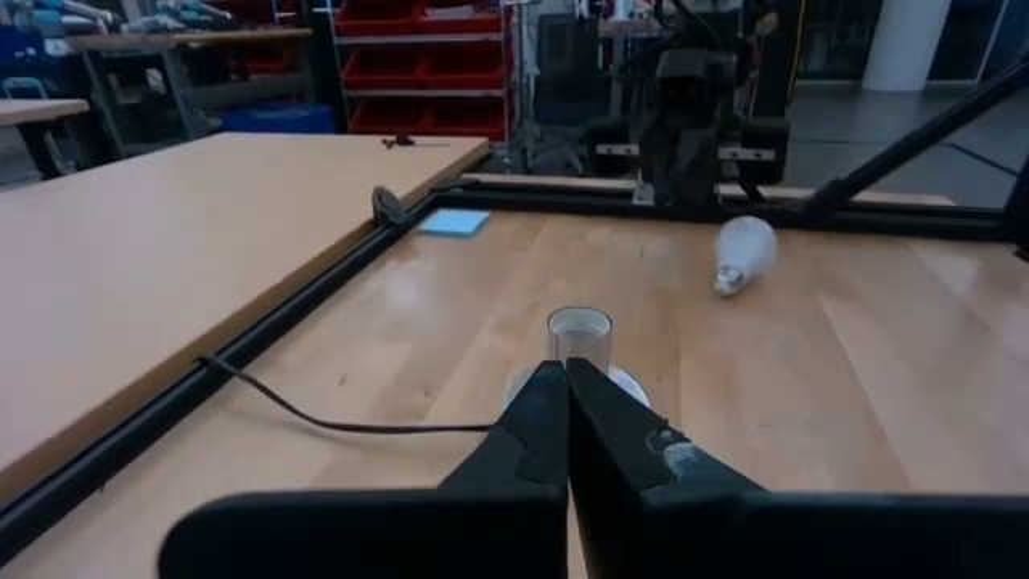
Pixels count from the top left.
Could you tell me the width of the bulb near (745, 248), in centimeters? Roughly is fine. It measures about 5 cm.
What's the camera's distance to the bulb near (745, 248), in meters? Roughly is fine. Estimated at 0.49 m.
